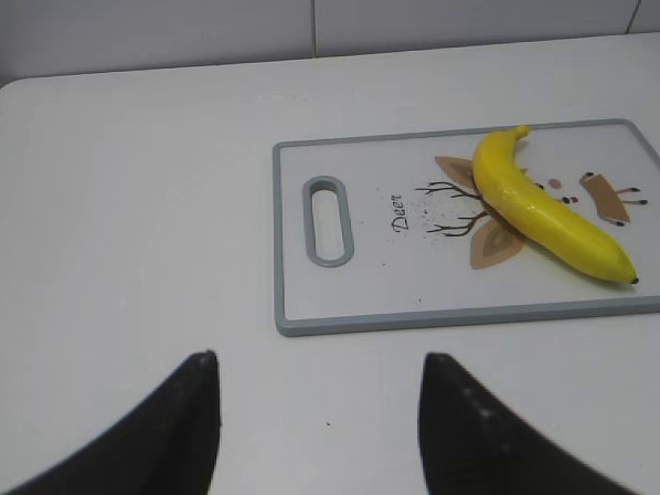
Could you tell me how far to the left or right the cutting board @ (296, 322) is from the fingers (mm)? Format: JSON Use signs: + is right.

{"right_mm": -15}

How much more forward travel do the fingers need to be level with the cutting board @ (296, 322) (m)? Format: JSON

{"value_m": 0.264}

